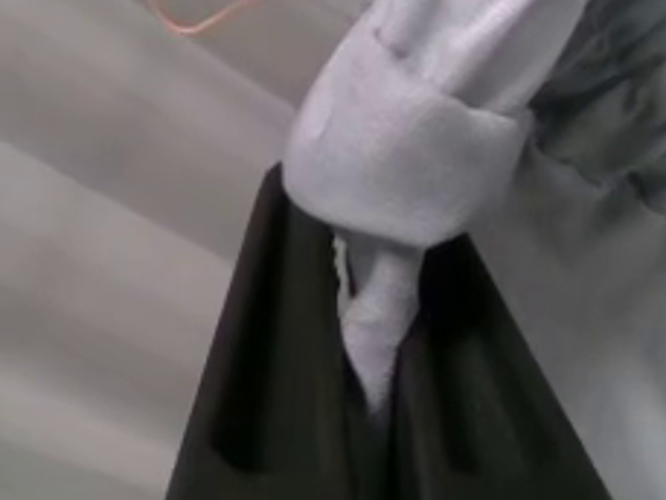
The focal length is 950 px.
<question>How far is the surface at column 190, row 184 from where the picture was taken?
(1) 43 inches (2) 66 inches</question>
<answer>(1) 43 inches</answer>
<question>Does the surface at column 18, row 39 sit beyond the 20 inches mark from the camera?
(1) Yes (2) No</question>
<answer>(1) Yes</answer>
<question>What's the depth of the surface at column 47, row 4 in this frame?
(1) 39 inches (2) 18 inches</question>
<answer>(1) 39 inches</answer>
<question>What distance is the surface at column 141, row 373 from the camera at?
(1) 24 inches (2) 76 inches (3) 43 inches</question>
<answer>(3) 43 inches</answer>
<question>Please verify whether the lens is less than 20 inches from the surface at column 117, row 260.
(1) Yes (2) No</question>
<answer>(2) No</answer>
